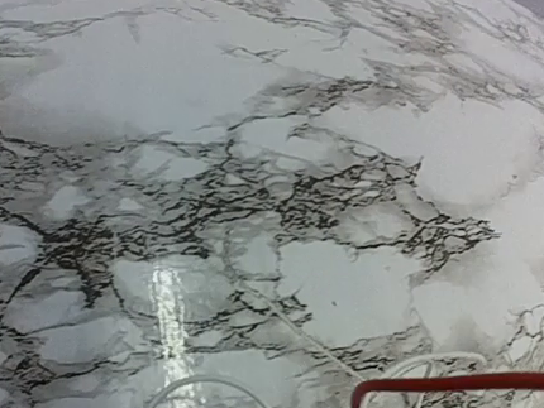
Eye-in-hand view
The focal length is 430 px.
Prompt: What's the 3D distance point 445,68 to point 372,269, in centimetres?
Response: Just about 17.8cm.

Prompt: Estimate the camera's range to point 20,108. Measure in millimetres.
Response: 150mm, roughly.

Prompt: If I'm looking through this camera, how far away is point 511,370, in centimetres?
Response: 16.3cm, roughly.

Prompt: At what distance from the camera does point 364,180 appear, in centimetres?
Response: It's roughly 18.7cm from the lens.

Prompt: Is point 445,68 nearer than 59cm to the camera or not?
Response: yep

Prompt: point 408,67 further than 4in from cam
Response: yep

